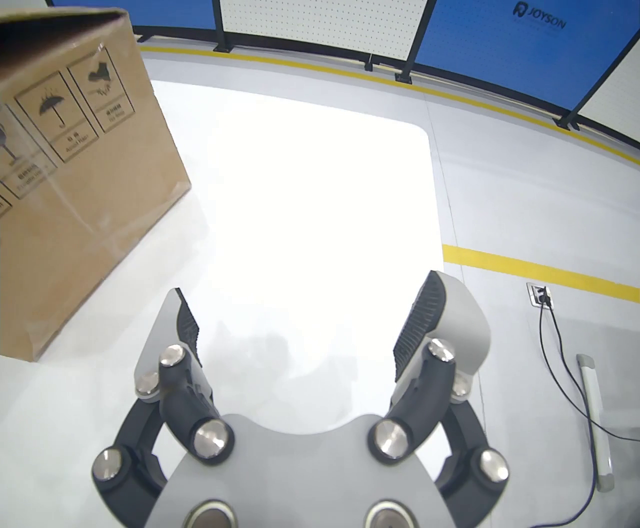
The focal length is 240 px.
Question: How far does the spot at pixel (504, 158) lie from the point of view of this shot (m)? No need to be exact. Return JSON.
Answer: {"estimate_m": 1.5}

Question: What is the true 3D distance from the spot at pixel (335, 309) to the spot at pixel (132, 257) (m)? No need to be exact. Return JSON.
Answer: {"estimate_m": 0.2}

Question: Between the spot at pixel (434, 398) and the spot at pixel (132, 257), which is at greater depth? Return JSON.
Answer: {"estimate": "spot at pixel (132, 257)"}

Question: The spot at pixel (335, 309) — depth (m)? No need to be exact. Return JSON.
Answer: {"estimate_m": 0.2}

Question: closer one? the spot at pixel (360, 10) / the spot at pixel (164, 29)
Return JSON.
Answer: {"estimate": "spot at pixel (360, 10)"}

